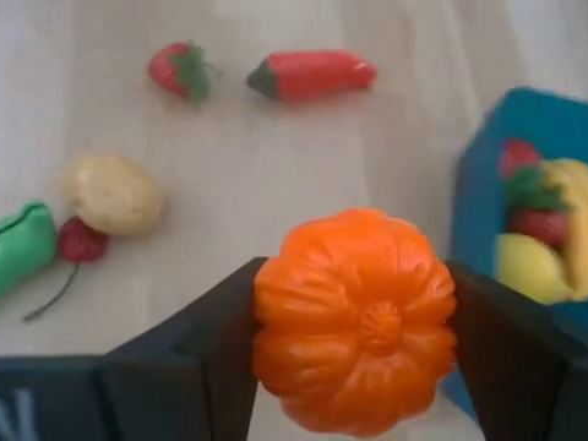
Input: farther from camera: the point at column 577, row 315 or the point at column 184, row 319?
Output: point at column 577, row 315
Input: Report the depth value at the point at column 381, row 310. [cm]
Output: 8.2
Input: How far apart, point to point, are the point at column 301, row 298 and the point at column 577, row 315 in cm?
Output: 25.2
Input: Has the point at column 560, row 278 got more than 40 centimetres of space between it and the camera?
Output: no
